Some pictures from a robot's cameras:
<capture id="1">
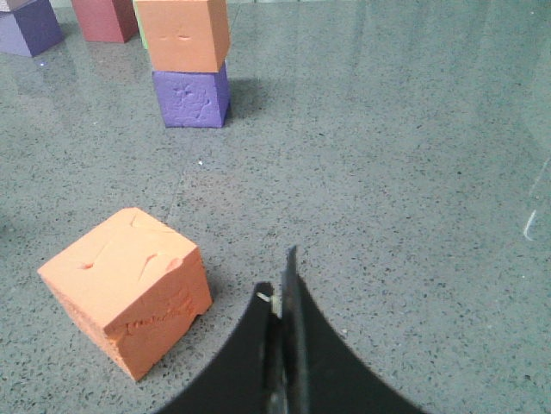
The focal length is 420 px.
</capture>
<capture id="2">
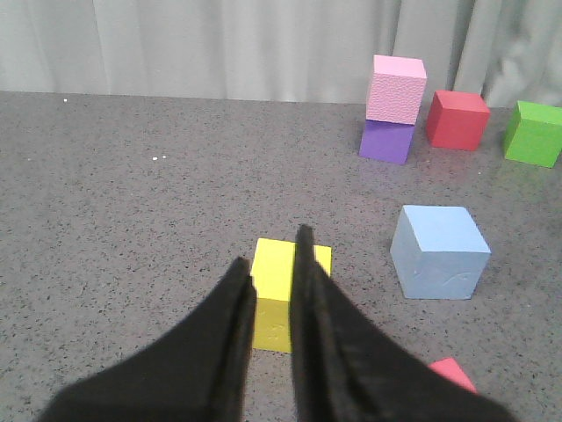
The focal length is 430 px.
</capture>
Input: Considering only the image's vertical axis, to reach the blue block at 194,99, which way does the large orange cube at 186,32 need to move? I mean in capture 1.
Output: Down
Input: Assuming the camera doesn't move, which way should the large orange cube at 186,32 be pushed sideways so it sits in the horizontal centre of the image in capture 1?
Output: Right
